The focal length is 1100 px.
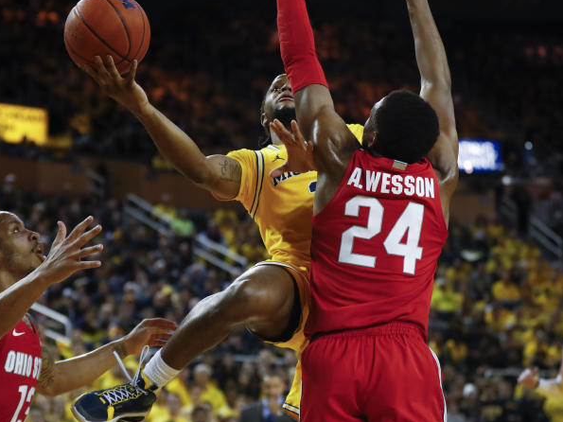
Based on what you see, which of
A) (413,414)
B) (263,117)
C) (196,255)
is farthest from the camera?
(196,255)

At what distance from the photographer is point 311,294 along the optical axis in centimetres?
441

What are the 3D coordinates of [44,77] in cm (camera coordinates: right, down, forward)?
(-501, -284, 2341)

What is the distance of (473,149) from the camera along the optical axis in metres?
26.0

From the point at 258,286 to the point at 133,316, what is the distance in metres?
10.1

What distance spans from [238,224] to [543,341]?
570 centimetres

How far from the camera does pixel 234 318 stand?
4291 mm

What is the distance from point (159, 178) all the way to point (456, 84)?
1011 cm

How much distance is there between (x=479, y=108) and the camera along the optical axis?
28.2 metres

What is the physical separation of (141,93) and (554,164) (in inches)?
890

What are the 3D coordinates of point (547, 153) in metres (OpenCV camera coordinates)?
(6.43, -1.38, 26.61)

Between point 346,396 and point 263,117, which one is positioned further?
point 263,117

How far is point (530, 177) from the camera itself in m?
25.6

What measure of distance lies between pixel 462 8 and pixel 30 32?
12.6 metres

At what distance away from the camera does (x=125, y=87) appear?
14.5ft

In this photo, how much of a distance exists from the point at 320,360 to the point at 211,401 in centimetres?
843

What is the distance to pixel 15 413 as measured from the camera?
4842mm

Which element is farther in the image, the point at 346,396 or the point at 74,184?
the point at 74,184

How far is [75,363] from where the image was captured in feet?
17.7

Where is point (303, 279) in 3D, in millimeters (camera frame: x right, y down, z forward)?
(90, 283, 4573)

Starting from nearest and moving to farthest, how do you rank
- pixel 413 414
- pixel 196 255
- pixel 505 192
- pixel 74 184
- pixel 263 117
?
pixel 413 414, pixel 263 117, pixel 196 255, pixel 74 184, pixel 505 192

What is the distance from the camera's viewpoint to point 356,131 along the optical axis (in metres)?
5.32

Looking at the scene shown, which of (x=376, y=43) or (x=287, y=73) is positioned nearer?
(x=287, y=73)
